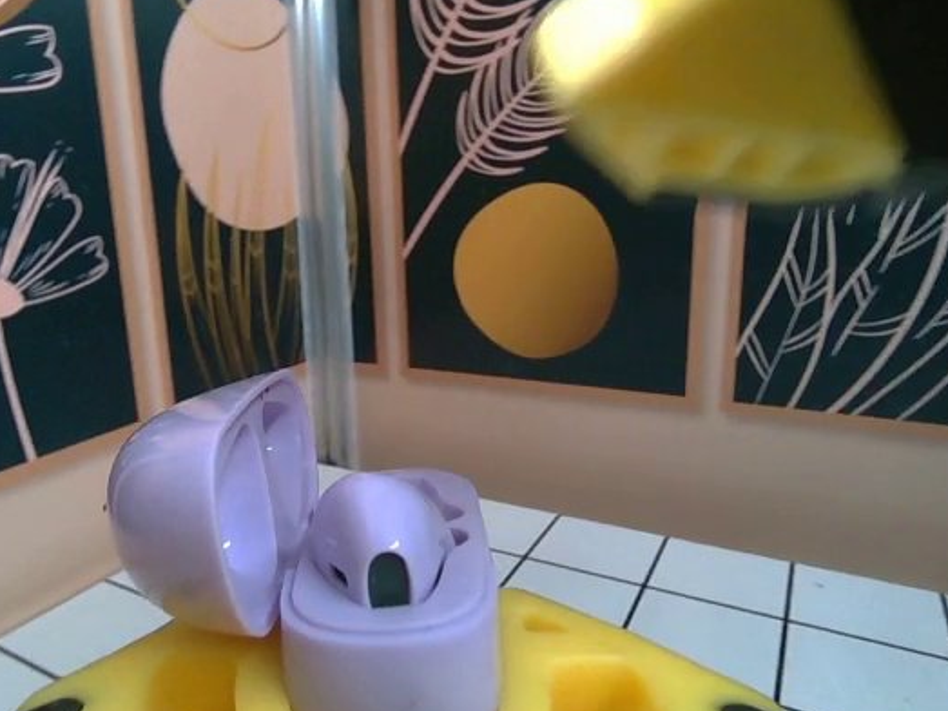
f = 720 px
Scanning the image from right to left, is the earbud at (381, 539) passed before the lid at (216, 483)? Yes
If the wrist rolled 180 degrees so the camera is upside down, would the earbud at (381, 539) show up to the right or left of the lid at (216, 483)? Left
